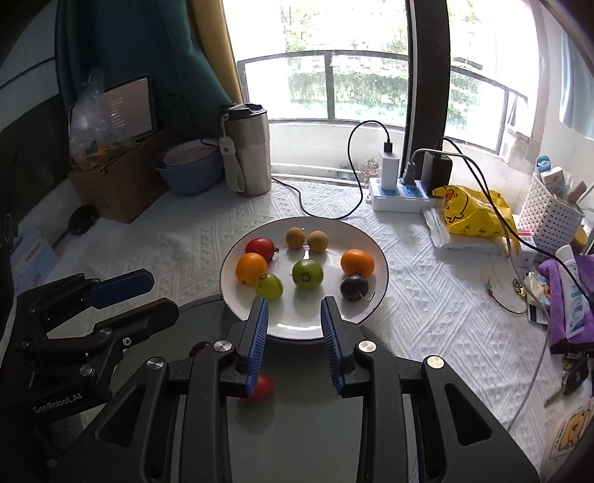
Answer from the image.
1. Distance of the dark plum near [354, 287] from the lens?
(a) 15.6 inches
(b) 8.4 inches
b
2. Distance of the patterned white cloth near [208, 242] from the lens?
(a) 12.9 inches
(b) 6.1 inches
a
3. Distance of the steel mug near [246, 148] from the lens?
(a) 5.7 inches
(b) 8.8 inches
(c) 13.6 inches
c
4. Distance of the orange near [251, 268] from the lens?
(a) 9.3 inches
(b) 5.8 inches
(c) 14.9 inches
a
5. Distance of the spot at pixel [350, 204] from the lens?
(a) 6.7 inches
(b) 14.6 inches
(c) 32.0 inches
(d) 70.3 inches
b
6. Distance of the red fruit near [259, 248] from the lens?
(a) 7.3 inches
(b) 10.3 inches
b
